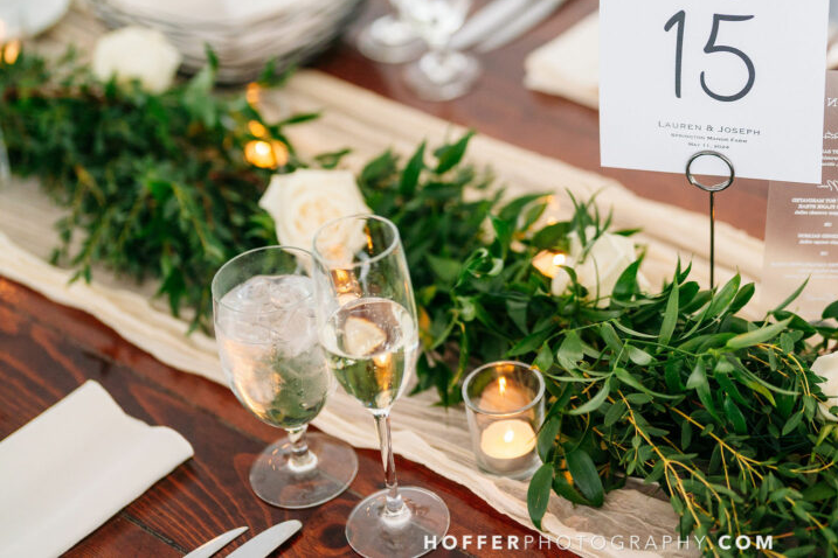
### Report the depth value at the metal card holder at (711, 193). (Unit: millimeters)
Approximately 933 millimeters

